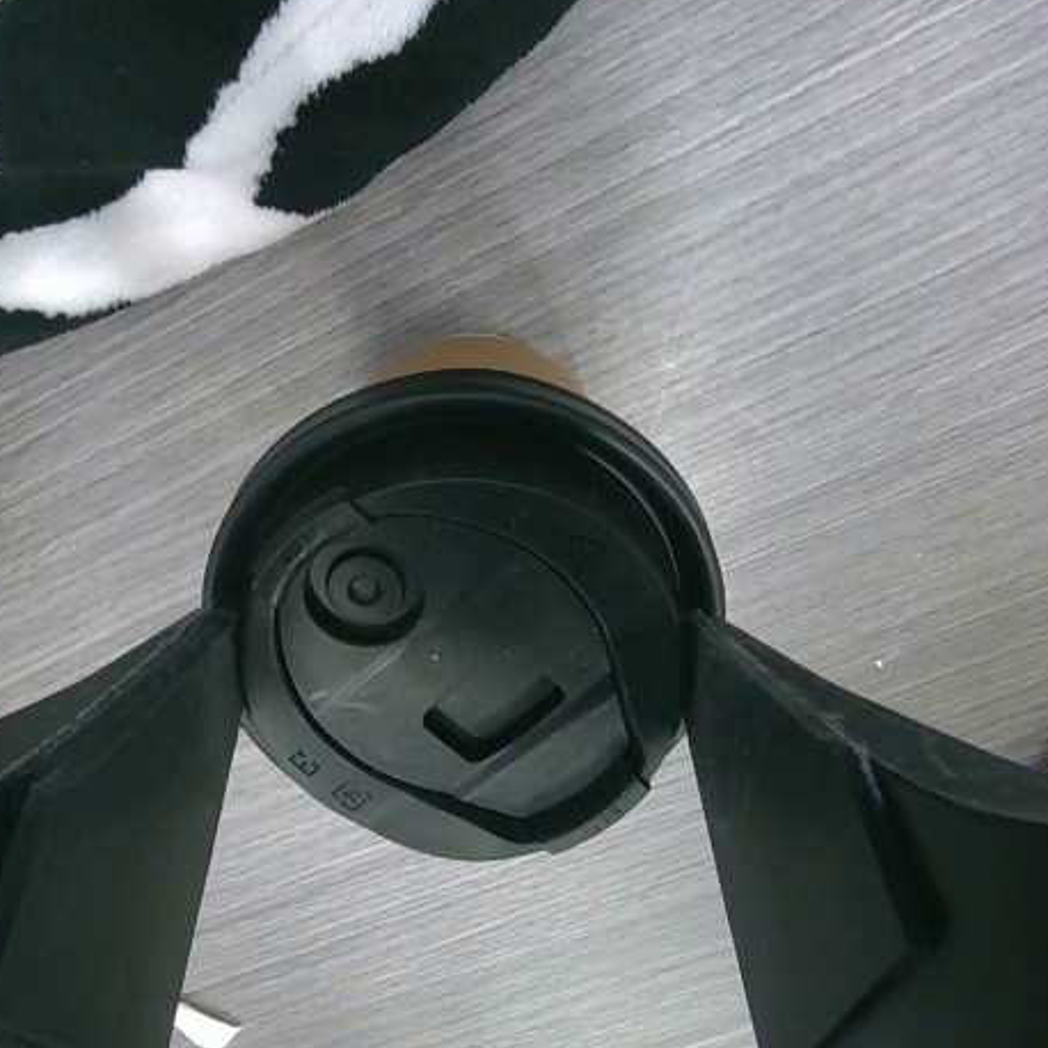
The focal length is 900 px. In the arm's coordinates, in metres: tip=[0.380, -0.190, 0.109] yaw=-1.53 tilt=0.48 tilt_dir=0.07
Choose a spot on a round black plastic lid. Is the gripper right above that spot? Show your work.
Round black plastic lid: at (465, 564)
Going straight down, the gripper lands at: (460, 632)
Gap right in the image: about 0.002 m
Gap up in the image: about 0.016 m
Image right, in the arm's axes = (cos(yaw), sin(yaw)) = (cos(-1.53), sin(-1.53)) = (0.041, -0.999)
Image up, in the arm's axes = (-sin(yaw), cos(yaw)) = (0.999, 0.041)
Move = gap right * image right + gap up * image up = 0.002 * (0.041, -0.999) + 0.016 * (0.999, 0.041) = (0.016, -0.001) m
New position = tip + move = (0.380, -0.190) + (0.016, -0.001) = (0.396, -0.191) m
Length of the move = sqrt(0.016^2 + (-0.001)^2) = 0.016 m
Lined up (within 0.02 m)? 0.016 < 0.02, so yes
